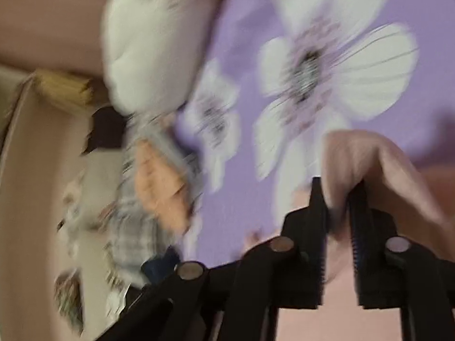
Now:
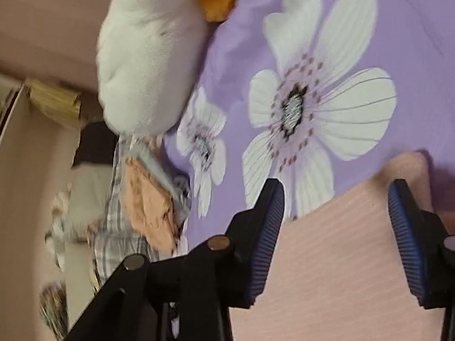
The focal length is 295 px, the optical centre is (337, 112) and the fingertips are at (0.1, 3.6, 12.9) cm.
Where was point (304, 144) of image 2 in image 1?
[319, 107]
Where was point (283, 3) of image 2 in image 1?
out of view
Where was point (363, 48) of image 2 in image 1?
[379, 6]
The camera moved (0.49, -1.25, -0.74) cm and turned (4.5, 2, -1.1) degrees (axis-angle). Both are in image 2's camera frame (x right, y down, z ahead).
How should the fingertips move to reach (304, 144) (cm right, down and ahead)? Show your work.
Same point in image 1: (319, 107)
Lens distortion: small
Corrected for the turn = (319, 107) rotated by (-4.5, -2, 1.1) degrees = (308, 130)
Shift in y = 130 - 144 = -14 px
Pixels from centre = 130 - 112 = 18 px
Depth = (focal length * move down - pixels from centre * move ahead) / shift = (295 * (-1.25) - 18 * (-0.74)) / (-14) = (-368.75 - (-13.32)) / (-14) = -355.43 / (-14) = 25.4 cm
Right of the camera = (x - centre x) * depth / focal length = (304 - 337) * 25.4 / 295 = -2.8 cm
Down from the camera = (y - centre y) * depth / focal length = (144 - 112) * 25.4 / 295 = 2.8 cm
From the fingertips = (right, down, depth) - fingertips = (-2.8, 2.8, 25.4) - (0.1, 3.6, 12.9) = (-2.9, -0.8, 12.5) cm
If I closed now, would that point be between the fingertips? no
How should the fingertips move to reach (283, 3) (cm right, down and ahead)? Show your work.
Same point in image 1: out of view, so can't triangulate
Estimated depth ≈ 29.9 cm
Right of the camera ≈ -5.9 cm
Down from the camera ≈ -11.8 cm
From the fingertips = (right, down, depth) - fingertips = (-5.9, -11.8, 29.9) - (0.1, 3.6, 12.9) = (-6.0, -15.4, 17.0) cm
If I closed now, would that point be between the fingertips? no
